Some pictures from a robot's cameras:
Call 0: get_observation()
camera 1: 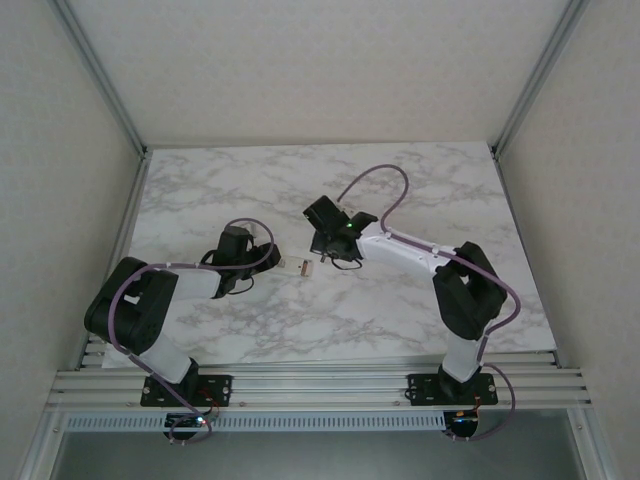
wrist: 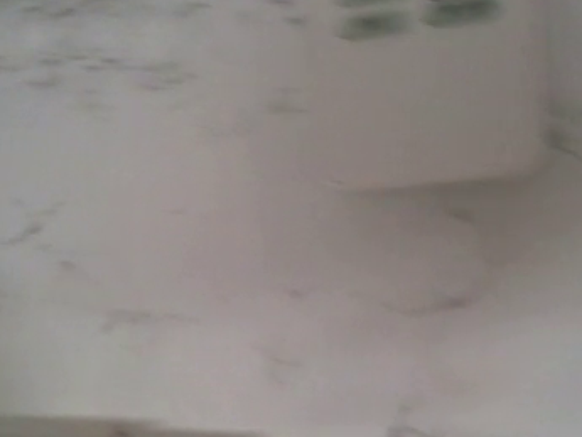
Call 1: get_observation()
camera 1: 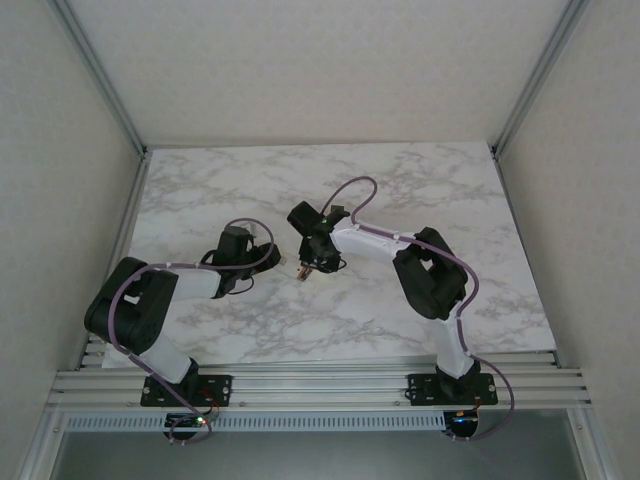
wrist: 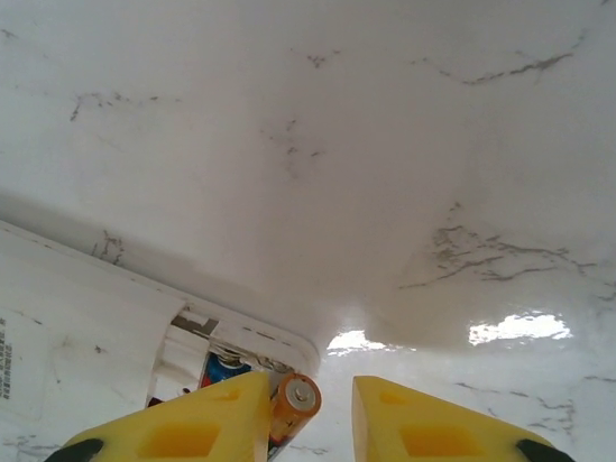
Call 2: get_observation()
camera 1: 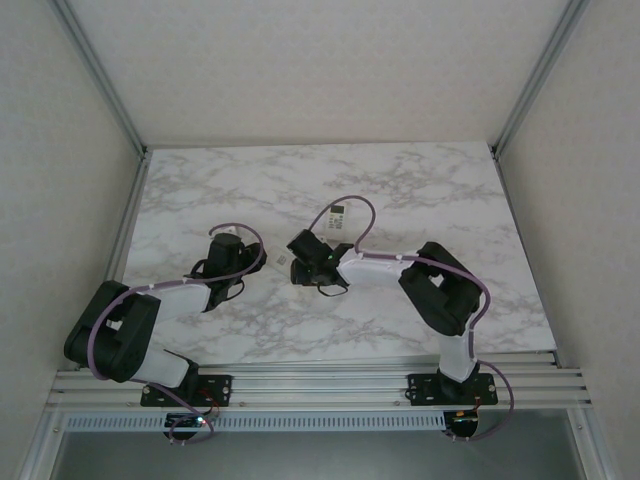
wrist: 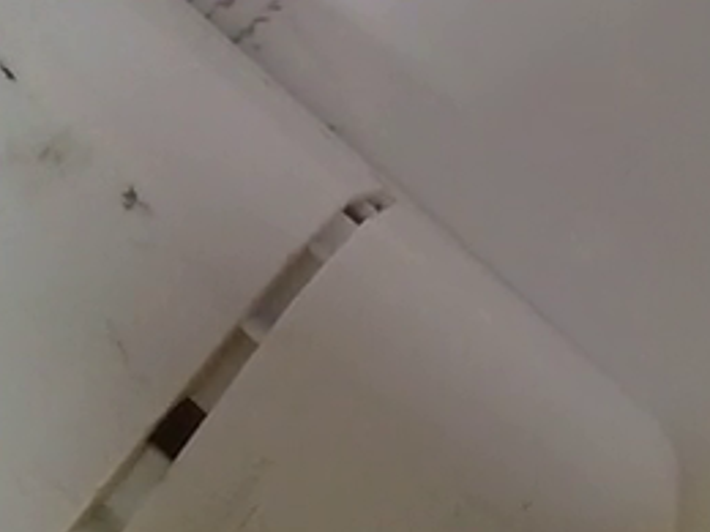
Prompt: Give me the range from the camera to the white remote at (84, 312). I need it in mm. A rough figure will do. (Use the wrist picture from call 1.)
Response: 103 millimeters

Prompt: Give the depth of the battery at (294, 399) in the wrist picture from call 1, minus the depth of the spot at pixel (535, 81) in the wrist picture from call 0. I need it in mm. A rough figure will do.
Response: -60 millimeters

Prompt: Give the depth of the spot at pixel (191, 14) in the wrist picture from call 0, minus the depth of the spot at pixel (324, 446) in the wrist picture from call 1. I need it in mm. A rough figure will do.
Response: 78 millimeters

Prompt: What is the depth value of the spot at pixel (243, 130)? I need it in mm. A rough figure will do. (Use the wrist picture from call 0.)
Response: 189 millimeters

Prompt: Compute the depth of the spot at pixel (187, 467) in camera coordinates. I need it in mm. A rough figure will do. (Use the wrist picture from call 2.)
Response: 91 millimeters

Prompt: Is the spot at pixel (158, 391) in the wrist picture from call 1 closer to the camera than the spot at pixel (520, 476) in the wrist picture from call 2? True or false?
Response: false

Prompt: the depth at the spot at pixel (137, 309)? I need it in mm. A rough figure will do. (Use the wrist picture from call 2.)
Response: 93 millimeters

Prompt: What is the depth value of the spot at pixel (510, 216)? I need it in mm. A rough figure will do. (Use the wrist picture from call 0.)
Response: 165 millimeters

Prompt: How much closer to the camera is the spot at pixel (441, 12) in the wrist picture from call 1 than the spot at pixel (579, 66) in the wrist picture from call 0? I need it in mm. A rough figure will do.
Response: 82 millimeters

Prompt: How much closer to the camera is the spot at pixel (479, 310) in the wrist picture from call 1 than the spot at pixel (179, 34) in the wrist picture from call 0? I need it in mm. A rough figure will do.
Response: 99 millimeters

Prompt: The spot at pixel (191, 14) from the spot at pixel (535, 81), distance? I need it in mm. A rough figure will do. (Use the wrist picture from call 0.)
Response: 99 millimeters

